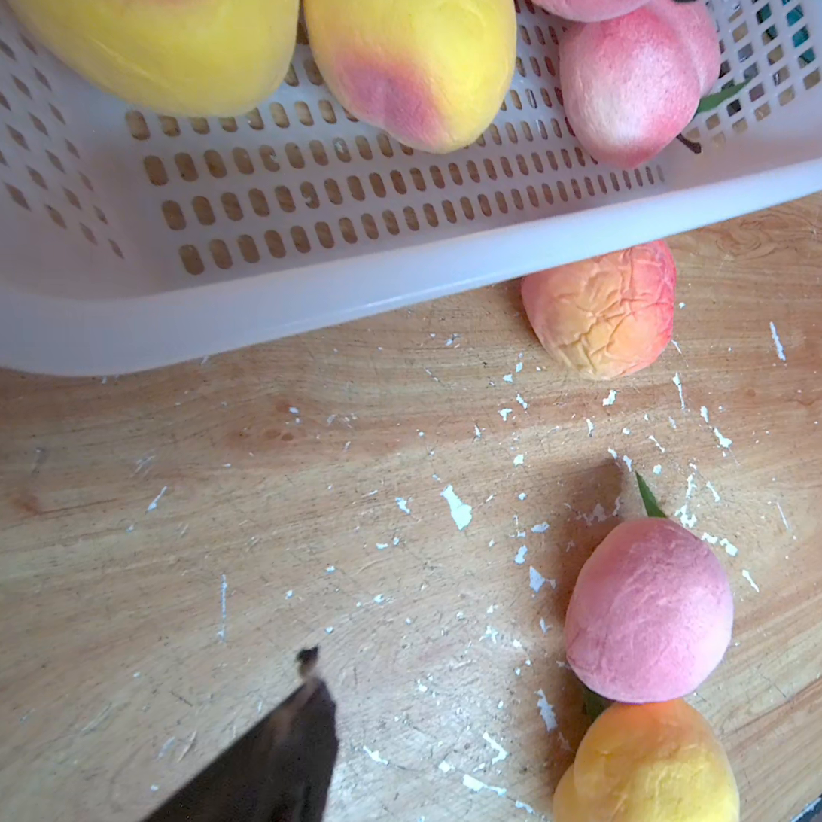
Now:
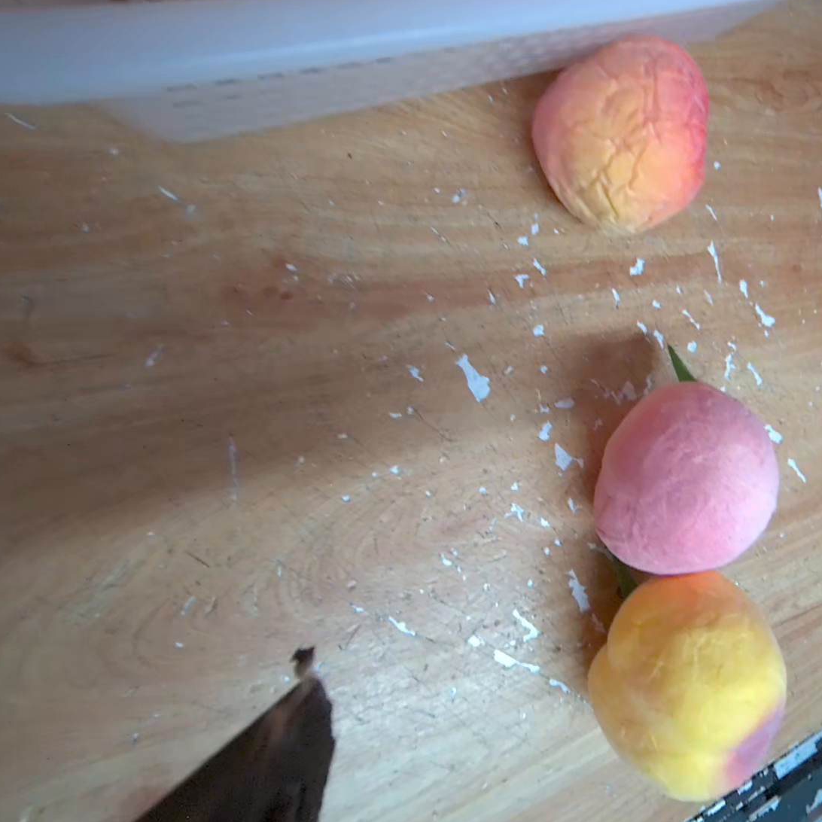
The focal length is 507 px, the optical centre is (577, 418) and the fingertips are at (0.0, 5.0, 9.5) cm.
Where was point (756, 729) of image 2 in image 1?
out of view
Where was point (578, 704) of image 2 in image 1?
out of view
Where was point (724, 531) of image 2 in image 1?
[685, 668]
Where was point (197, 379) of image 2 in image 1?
[196, 519]
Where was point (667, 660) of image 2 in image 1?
[631, 793]
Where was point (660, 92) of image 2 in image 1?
[636, 277]
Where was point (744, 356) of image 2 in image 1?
[704, 475]
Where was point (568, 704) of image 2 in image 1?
out of view
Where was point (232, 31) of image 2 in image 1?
[293, 297]
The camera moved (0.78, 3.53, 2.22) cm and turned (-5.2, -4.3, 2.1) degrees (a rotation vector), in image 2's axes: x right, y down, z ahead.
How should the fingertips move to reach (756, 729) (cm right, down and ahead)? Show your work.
Same point in image 1: out of view, so can't triangulate
Depth ~ 18.7 cm
Right of the camera ~ 6.6 cm
Down from the camera ~ 10.7 cm
From the fingertips = (right, down, depth) - fingertips = (6.6, 10.7, 18.7) - (0.0, 5.0, 9.5) = (6.6, 5.7, 9.2) cm
Between the fingers? no
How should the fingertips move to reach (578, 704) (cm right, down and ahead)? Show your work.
Same point in image 1: out of view, so can't triangulate
Depth ~ 23.8 cm
Right of the camera ~ 0.0 cm
Down from the camera ~ 12.6 cm
From the fingertips = (right, down, depth) - fingertips = (0.0, 12.6, 23.8) - (0.0, 5.0, 9.5) = (0.0, 7.6, 14.3) cm
Between the fingers? no
